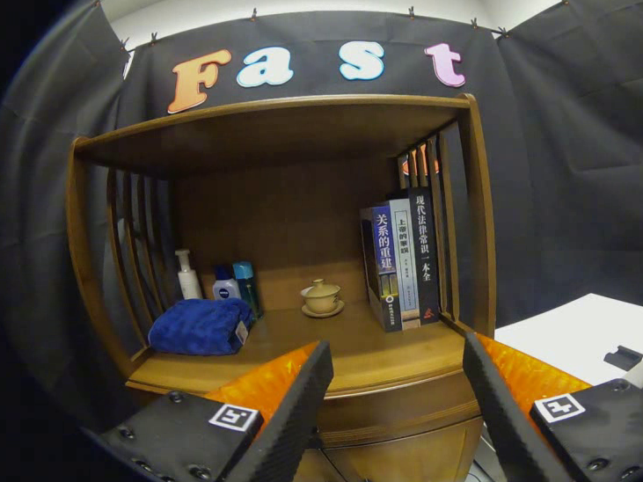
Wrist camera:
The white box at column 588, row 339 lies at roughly 17.6 inches from the camera.
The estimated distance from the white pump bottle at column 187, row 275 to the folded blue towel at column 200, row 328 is 9.4 inches.
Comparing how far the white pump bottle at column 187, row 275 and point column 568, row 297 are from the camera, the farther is point column 568, row 297.
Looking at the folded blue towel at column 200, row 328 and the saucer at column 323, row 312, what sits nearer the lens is the folded blue towel.
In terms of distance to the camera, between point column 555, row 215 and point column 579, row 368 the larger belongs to point column 555, row 215.
